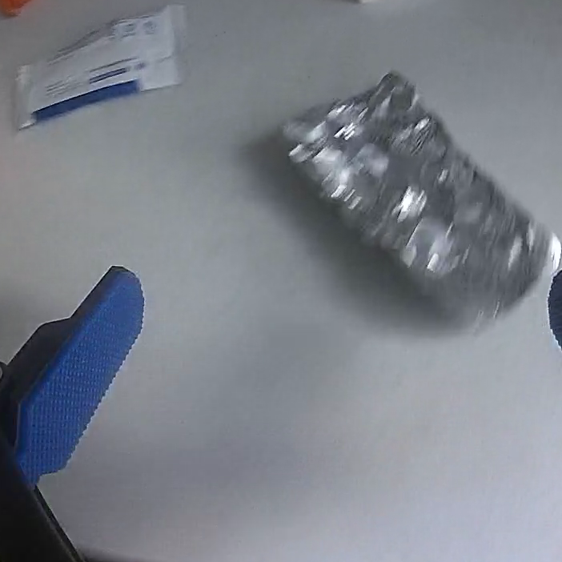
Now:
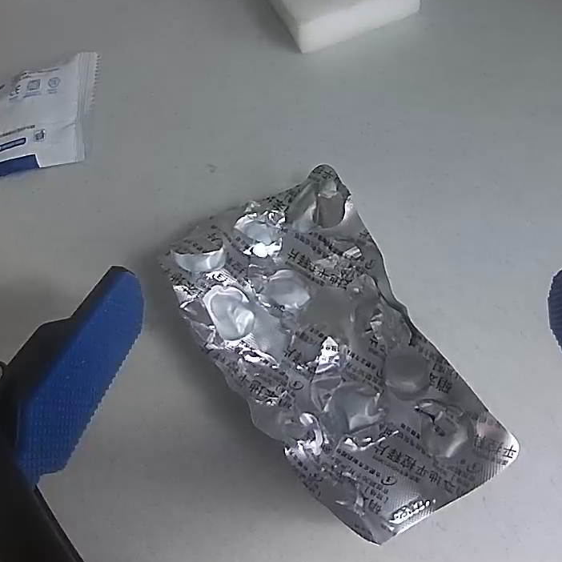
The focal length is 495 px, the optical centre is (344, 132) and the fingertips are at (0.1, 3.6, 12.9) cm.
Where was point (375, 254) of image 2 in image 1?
[438, 127]
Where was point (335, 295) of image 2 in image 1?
[410, 158]
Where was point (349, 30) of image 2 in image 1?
out of view
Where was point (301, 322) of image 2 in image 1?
[385, 178]
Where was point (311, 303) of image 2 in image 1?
[391, 166]
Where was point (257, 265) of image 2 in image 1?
[347, 142]
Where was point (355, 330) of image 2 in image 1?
[428, 182]
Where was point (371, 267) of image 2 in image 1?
[437, 135]
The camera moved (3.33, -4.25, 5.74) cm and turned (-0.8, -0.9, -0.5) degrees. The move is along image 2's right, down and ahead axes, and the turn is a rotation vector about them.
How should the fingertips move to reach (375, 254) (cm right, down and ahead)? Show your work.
Same point in image 1: (438, 127)
Lens distortion: small
With the camera's turn undone = (438, 127) rotated by (0.8, 0.9, 0.5) degrees = (446, 121)
Shift in y = 121 - 254 = -133 px
Pixels from centre = 121 - 132 = -11 px
Depth = (focal length * move down - pixels from centre * move ahead) / shift = (495 * (-4.25) - (-11) * 5.74) / (-133) = (-2103.75 - (-63.14)) / (-133) = -2040.61 / (-133) = 15.3 cm
Right of the camera = (x - centre x) * depth / focal length = (375 - 344) * 15.3 / 495 = 1.0 cm
Down from the camera = (y - centre y) * depth / focal length = (254 - 132) * 15.3 / 495 = 3.8 cm
From the fingertips = (right, down, depth) - fingertips = (1.0, 3.8, 15.3) - (0.1, 3.6, 12.9) = (0.9, 0.2, 2.4) cm
Between the fingers? no
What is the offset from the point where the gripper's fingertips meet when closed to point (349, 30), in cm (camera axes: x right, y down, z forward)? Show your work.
Same point in image 1: out of view, so can't triangulate
Estimated depth ~ 21.8 cm
Right of the camera = (x - centre x) * depth / focal length = (349 - 344) * 21.8 / 495 = 0.2 cm
Down from the camera = (y - centre y) * depth / focal length = (30 - 132) * 21.8 / 495 = -4.5 cm
From the fingertips = (right, down, depth) - fingertips = (0.2, -4.5, 21.8) - (0.1, 3.6, 12.9) = (0.1, -8.1, 8.9) cm
Between the fingers? no
